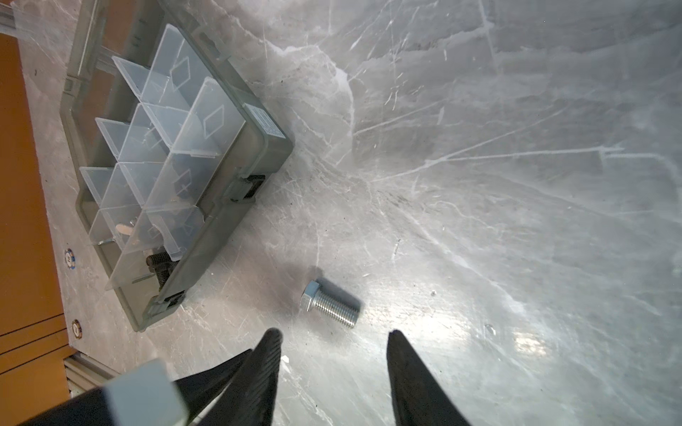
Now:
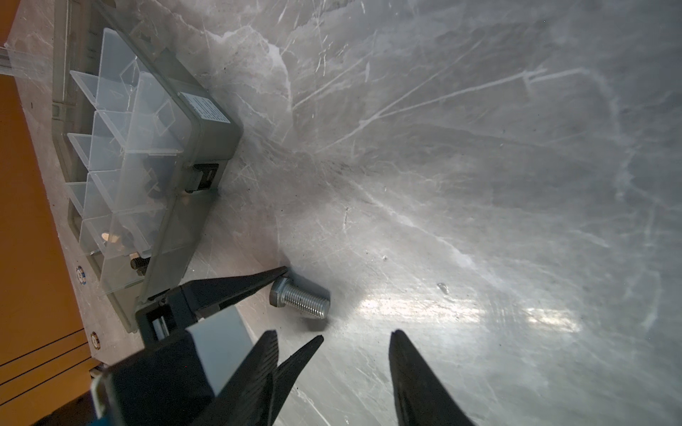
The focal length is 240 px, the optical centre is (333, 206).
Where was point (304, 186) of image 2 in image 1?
[355, 211]
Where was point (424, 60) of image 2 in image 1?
[502, 116]
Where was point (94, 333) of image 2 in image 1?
[76, 321]
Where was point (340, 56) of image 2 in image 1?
[413, 95]
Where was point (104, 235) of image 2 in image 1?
[120, 227]
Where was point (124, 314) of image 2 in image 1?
[131, 312]
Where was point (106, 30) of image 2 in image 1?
[168, 26]
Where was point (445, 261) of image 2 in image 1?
[496, 305]
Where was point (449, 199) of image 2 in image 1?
[509, 248]
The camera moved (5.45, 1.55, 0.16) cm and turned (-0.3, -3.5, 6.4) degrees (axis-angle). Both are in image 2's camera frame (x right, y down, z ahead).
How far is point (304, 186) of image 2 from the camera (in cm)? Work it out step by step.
Same point in image 1: (355, 211)
Lens distortion: small
Without the rotation = (355, 211) rotated by (0.3, 3.5, -6.4) degrees = (370, 206)
Disparity in x = 370 − 304 = 66 px
Pixels from centre = 370 − 333 = 37 px
Depth = (focal length × move right − pixels from centre × move ahead) ÷ disparity = (240 × 5.45 − 37 × 0.16) ÷ 66 = (1308 − 5.92) ÷ 66 = 1302.08 ÷ 66 = 19.7 cm
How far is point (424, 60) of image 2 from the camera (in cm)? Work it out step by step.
Same point in image 1: (502, 116)
Lens distortion: small, but non-square pixels can throw off triangulation
Depth ≈ 14.2 cm
